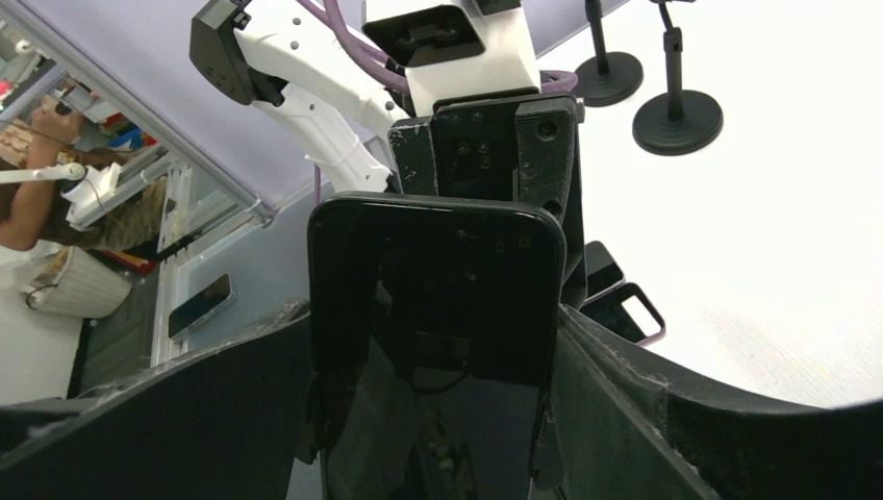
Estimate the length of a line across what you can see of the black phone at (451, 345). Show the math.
Real size ≈ 6.6 cm
Edges: (312, 346), (554, 345)
Size in pixels = √((554 − 312)² + (346 − 345)²) = 242 px
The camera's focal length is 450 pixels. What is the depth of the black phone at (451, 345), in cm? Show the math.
Distance from the camera = focal length × real size / size in pixels = 450 × 6.6 / 242 = 12.3 cm
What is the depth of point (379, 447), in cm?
13.1
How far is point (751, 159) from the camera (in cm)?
55.5
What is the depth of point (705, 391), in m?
0.071
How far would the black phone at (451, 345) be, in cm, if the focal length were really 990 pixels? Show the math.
Distance from the camera = focal length × real size / size in pixels = 990 × 6.6 / 242 = 27.0 cm
